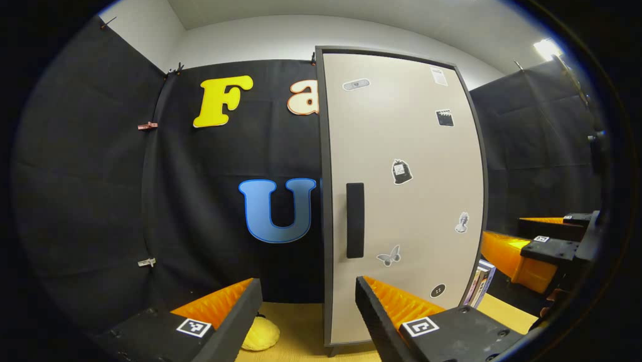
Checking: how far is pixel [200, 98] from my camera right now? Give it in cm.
About 79.9 cm.
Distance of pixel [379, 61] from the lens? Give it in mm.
About 383 mm.
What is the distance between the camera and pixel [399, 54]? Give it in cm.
About 37.7 cm.
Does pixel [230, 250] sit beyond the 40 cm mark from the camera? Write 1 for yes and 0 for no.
1
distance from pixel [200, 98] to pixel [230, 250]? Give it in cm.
About 84.9 cm.
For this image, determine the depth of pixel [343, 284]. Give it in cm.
About 35.4 cm.
